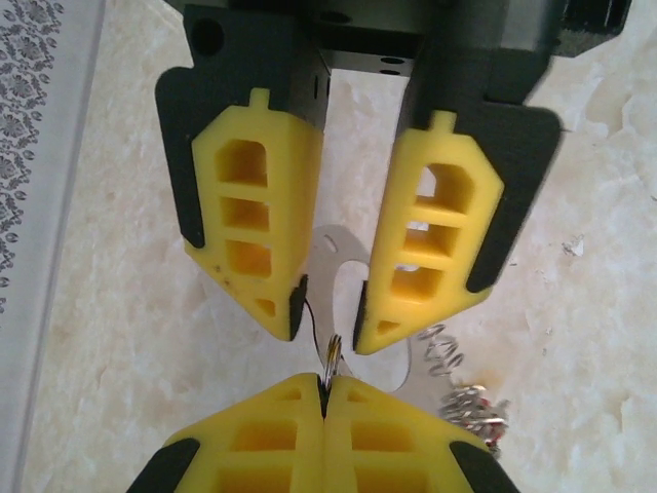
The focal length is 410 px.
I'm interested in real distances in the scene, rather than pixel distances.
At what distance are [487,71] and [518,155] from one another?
0.053 ft

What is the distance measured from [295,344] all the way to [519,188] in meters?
0.319

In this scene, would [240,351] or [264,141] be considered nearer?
[264,141]

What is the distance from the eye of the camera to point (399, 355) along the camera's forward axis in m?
0.330

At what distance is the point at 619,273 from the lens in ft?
0.907

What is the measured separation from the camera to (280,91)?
0.075 m

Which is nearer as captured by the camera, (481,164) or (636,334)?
(481,164)

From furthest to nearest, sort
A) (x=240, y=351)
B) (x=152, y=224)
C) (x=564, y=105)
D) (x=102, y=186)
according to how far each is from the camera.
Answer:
1. (x=102, y=186)
2. (x=152, y=224)
3. (x=240, y=351)
4. (x=564, y=105)

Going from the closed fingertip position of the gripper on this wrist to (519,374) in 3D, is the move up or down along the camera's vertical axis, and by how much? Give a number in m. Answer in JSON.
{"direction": "down", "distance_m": 0.056}

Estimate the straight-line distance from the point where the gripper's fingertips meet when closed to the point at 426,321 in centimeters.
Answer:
3.0

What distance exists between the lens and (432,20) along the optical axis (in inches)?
2.91

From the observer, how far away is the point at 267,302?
0.343ft

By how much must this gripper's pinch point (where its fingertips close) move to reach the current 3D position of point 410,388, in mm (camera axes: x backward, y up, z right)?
(-227, -76, 70)

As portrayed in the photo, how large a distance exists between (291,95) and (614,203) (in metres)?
0.301

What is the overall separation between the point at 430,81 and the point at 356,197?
12.10 inches

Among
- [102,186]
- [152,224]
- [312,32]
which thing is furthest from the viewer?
[102,186]

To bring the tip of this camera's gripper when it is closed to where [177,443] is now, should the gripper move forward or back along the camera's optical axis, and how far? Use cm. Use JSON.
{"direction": "back", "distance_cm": 3.1}

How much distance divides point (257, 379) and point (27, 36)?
0.580 meters

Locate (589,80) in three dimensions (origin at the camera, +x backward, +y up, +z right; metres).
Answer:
(-0.309, 0.131, 0.208)

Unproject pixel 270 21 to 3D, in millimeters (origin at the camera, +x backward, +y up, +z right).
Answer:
(-71, 40, -9)

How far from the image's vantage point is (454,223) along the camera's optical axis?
0.266 ft

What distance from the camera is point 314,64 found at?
0.324 ft

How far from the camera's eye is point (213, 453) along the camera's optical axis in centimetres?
6.1

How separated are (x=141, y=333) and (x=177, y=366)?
0.220 feet

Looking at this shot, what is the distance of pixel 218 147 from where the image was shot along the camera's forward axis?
8.2cm

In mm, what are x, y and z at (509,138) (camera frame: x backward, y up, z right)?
(-71, 20, 33)

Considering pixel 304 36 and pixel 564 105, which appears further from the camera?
pixel 564 105
